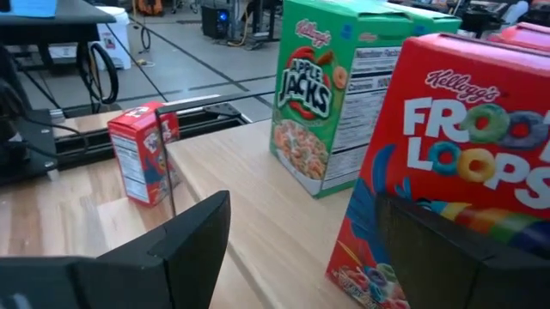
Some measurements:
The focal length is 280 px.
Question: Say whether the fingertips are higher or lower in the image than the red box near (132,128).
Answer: lower

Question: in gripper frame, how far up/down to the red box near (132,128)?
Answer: down: 1.0 inches

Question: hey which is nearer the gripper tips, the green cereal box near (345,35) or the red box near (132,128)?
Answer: the green cereal box

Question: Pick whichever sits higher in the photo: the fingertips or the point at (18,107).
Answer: the point at (18,107)

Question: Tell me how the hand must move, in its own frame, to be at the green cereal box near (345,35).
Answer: right: 0.9 inches, then up: 2.5 inches, then forward: 2.5 inches

